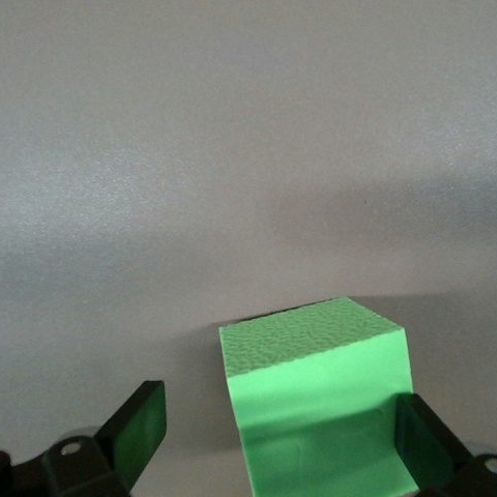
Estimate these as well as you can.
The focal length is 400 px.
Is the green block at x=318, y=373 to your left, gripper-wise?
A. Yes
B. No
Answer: B. No
